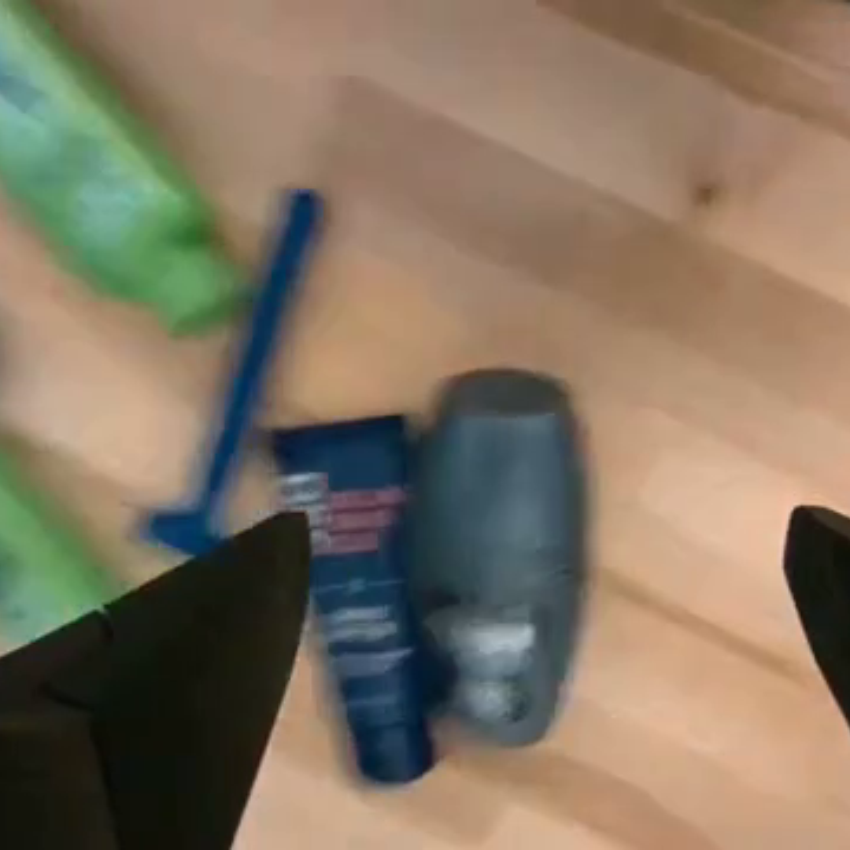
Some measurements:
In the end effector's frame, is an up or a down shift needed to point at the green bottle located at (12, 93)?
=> up
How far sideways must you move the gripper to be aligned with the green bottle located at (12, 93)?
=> 12.3 cm to the left
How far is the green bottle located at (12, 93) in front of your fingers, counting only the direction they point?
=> about 9.7 cm
